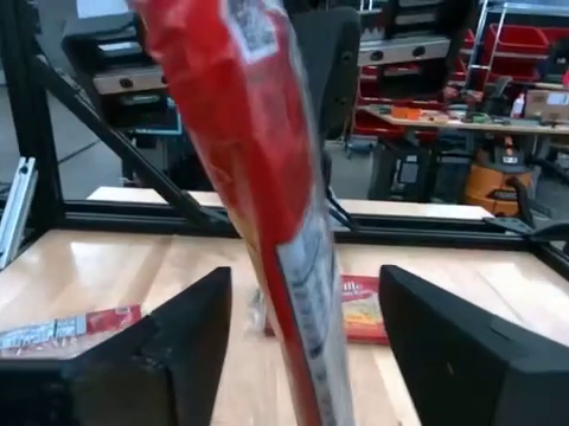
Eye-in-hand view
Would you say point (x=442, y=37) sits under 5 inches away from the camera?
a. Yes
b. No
b.
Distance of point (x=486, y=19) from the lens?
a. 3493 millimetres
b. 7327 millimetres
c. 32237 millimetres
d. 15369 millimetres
a.
